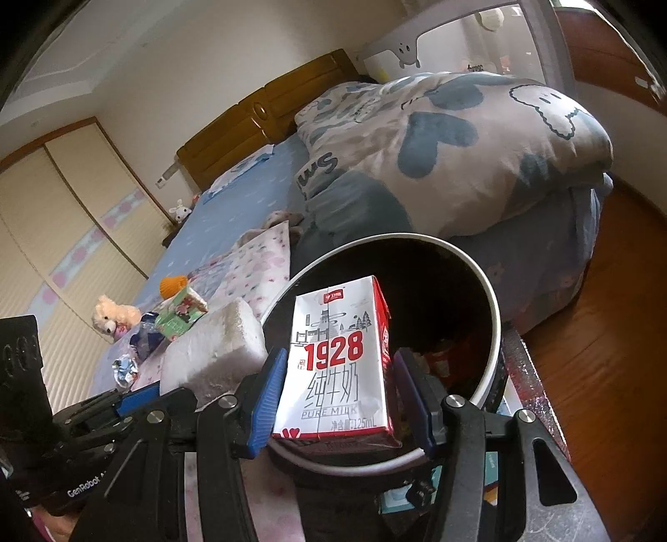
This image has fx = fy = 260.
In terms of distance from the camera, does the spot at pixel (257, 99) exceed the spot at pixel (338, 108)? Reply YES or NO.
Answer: YES
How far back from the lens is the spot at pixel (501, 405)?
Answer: 28 cm
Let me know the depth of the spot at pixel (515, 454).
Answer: 5 cm
